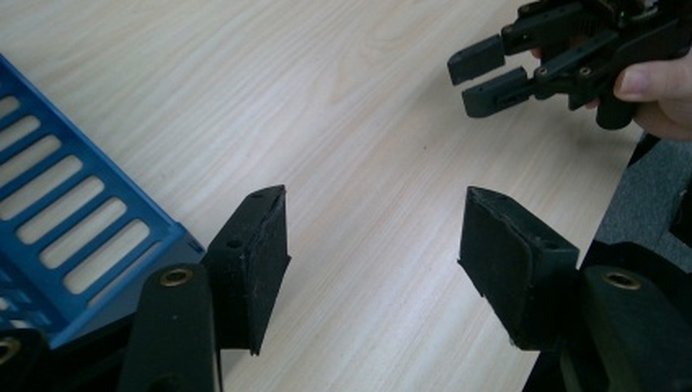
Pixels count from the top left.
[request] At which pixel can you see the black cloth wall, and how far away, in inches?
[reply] No black cloth wall in view
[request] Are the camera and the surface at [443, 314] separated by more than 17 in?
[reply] No
